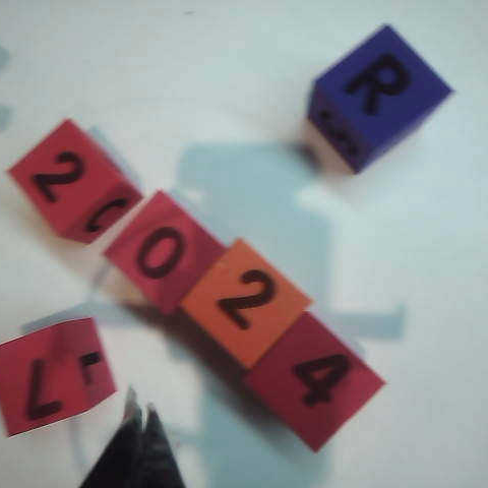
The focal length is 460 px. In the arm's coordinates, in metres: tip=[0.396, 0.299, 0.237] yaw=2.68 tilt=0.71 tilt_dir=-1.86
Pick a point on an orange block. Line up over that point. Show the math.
Orange block: at (244, 302)
Where the gripper would land: (222, 349)
Gap right in the image ≈ 0.015 m
Gap up in the image ≈ 0.028 m
Image right, in the arm's axes = (cos(yaw), sin(yaw)) = (cos(2.68), sin(2.68)) = (-0.895, 0.445)
Image up, in the arm's axes = (-sin(yaw), cos(yaw)) = (-0.445, -0.895)
Move = gap right × image right + gap up × image up = 0.015 × (-0.895, 0.445) + 0.028 × (-0.445, -0.895) = (-0.026, -0.018) m
New position = tip + move = (0.396, 0.299) + (-0.026, -0.018) = (0.370, 0.281) m
Distance to move = √((-0.026)² + (-0.018)²) = 0.032 m
Lined up already (within 0.02 m)? 0.032 ≥ 0.02, so no
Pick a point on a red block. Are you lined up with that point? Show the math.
Red block: at (79, 190)
Where the gripper would land: (222, 349)
Gap right in the image ≈ -0.078 m
Gap up in the image ≈ 0.090 m
Image right, in the arm's axes = (cos(yaw), sin(yaw)) = (cos(2.68), sin(2.68)) = (-0.895, 0.445)
Image up, in the arm's axes = (-sin(yaw), cos(yaw)) = (-0.445, -0.895)
Move = gap right × image right + gap up × image up = -0.078 × (-0.895, 0.445) + 0.090 × (-0.445, -0.895) = (0.030, -0.115) m
New position = tip + move = (0.396, 0.299) + (0.030, -0.115) = (0.426, 0.184) m
Distance to move = √(0.030² + (-0.115)²) = 0.119 m
Lined up (within 0.02 m)? 0.119 ≥ 0.02, so no
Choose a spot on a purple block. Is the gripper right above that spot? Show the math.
Purple block: at (381, 88)
Where the gripper would land: (222, 349)
Gap right in the image ≈ 0.087 m
Gap up in the image ≈ 0.140 m
Image right, in the arm's axes = (cos(yaw), sin(yaw)) = (cos(2.68), sin(2.68)) = (-0.895, 0.445)
Image up, in the arm's axes = (-sin(yaw), cos(yaw)) = (-0.445, -0.895)
Move = gap right × image right + gap up × image up = 0.087 × (-0.895, 0.445) + 0.140 × (-0.445, -0.895) = (-0.140, -0.087) m
New position = tip + move = (0.396, 0.299) + (-0.140, -0.087) = (0.256, 0.212) m
Distance to move = √((-0.140)² + (-0.087)²) = 0.165 m
Lined up (within 0.02 m)? 0.165 ≥ 0.02, so no
